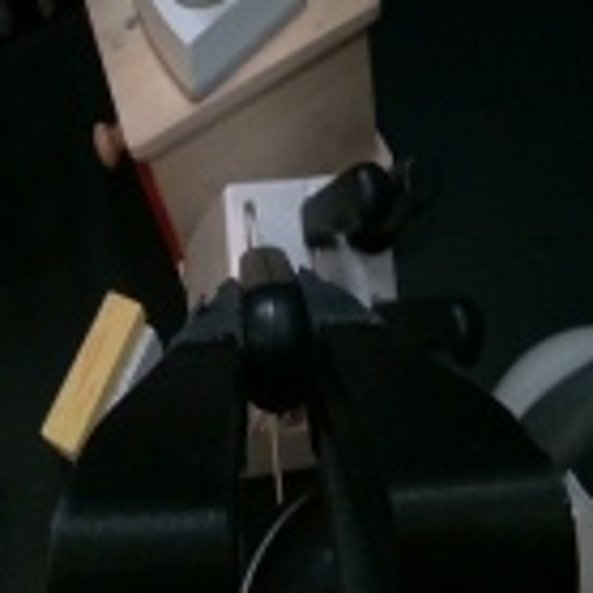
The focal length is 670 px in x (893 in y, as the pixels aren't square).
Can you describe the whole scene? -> The view looks past a black gripper toward a light wooden box-like piece with a pale grey and white object on top. A white piece and some dark rounded parts are near the middle, and a yellow item is off to the left. The surroundings are very dark and the image is blurry.
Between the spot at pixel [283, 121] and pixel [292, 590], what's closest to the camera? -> Pixel [292, 590]
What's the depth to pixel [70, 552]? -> 7.2 cm
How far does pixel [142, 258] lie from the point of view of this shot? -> 45.7 cm
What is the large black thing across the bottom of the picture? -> It appears to be the black gripper that the camera is mounted on.
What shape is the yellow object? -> It is a rectangular block.
